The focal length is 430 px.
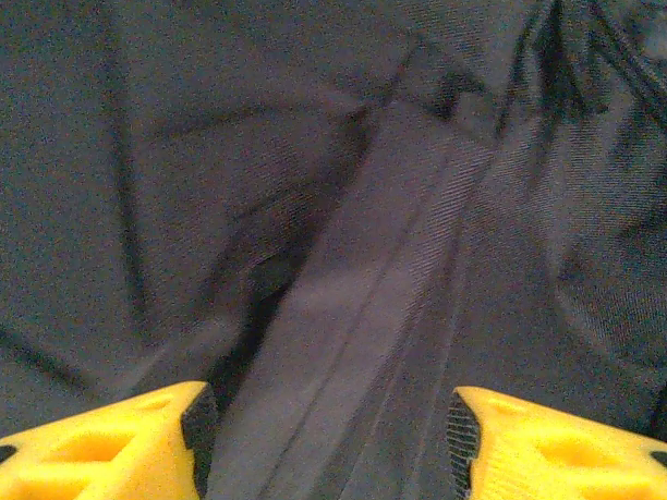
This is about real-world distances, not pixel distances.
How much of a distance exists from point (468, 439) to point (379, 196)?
85 mm

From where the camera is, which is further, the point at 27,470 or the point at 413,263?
the point at 413,263

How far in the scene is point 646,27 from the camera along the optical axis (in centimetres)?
14.8

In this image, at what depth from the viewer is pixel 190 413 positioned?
7.9 centimetres

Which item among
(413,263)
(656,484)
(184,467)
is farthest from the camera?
(413,263)

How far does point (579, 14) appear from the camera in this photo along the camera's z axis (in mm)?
143

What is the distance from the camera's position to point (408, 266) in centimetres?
14.7

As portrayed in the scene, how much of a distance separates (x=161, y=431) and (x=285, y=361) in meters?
0.078

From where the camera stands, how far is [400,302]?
14.7cm

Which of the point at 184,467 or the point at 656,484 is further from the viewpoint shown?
the point at 184,467

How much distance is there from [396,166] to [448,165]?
0.058ft

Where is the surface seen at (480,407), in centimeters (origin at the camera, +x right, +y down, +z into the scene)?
(2.7, 2.9, 7.9)

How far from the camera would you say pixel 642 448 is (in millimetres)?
66

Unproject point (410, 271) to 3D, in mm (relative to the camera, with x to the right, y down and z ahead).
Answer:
(26, 7, 147)

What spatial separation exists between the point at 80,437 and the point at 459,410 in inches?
2.77

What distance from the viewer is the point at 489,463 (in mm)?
73

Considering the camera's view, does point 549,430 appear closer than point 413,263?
Yes

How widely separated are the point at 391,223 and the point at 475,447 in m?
0.081

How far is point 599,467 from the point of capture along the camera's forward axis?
0.201 feet

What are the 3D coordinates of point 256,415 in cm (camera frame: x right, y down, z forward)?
(-2.6, 5.6, 14.4)

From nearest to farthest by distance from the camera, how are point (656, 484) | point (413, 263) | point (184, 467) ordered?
1. point (656, 484)
2. point (184, 467)
3. point (413, 263)

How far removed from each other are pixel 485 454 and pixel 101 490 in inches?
2.37

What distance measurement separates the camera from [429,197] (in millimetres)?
147
